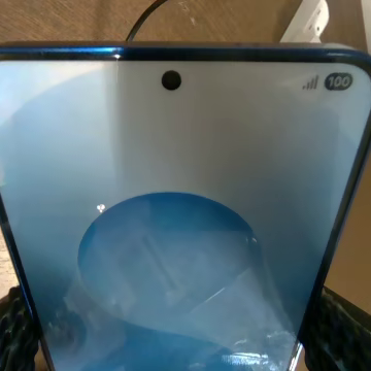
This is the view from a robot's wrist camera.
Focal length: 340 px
d(the point at x=268, y=309, the phone at x=173, y=196) ... 0.042 m
d(the point at x=202, y=203, the point at x=171, y=210) ... 0.007 m
d(the point at x=34, y=104, the point at x=109, y=92) ... 0.014 m
